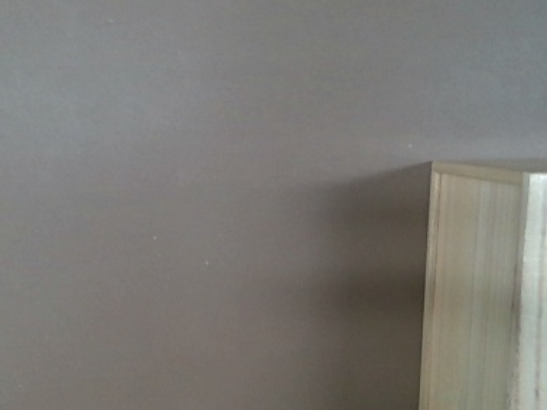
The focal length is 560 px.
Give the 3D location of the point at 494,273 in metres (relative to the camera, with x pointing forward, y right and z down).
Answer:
(0.484, 0.181, 0.058)

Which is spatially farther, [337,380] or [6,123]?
[337,380]

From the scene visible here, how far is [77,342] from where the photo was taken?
63.9 cm

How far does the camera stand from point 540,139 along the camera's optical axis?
644 mm

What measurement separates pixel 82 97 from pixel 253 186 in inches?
8.42

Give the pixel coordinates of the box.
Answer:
(540, 348)

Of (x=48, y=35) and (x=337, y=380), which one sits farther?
(x=337, y=380)

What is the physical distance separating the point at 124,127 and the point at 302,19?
0.224 m

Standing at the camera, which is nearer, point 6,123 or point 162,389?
point 6,123

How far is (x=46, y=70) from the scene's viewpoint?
60.2 cm

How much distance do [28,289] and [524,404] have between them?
1.701 ft

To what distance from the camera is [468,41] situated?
24.72 inches

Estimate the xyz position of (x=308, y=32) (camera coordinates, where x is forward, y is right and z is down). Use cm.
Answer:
(61.6, 3.5, -18.3)

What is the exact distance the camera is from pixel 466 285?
545 mm

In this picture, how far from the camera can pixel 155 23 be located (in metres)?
0.604

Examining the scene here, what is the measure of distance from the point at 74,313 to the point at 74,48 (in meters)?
0.303

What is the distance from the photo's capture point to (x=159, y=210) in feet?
2.058

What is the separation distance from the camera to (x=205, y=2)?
1.987 ft
